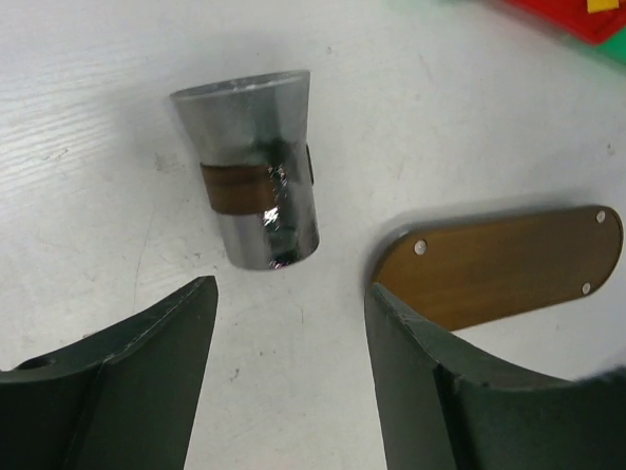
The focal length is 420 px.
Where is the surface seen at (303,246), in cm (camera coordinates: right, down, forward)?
(-0.6, 0.7, 26.4)

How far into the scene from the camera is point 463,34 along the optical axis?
0.343 metres

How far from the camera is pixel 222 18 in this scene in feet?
0.879

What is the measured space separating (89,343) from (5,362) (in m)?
0.244

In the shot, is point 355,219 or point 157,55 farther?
point 355,219

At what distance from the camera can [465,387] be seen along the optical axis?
0.060 m

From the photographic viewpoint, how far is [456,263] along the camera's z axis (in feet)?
1.196

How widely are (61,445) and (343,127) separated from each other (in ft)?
0.956

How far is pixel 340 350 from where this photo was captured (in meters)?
0.370

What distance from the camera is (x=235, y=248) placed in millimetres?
263

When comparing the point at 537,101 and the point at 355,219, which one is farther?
the point at 537,101

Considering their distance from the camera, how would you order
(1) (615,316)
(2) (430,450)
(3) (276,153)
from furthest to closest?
(1) (615,316), (3) (276,153), (2) (430,450)

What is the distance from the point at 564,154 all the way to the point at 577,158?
2.2 centimetres

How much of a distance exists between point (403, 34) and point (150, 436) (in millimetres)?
324

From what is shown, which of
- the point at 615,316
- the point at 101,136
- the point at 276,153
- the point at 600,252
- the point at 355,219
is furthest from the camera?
the point at 615,316

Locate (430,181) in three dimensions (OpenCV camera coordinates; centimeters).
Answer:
(10.2, -4.7, 36.5)

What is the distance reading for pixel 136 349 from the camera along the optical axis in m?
0.082

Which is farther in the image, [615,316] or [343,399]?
[615,316]

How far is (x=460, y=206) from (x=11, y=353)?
0.371 metres

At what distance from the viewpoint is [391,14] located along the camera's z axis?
313 millimetres

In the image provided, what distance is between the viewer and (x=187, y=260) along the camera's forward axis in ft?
0.972

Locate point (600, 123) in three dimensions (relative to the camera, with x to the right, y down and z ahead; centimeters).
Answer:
(29.6, -11.5, 43.2)

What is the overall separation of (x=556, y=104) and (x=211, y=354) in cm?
39.1
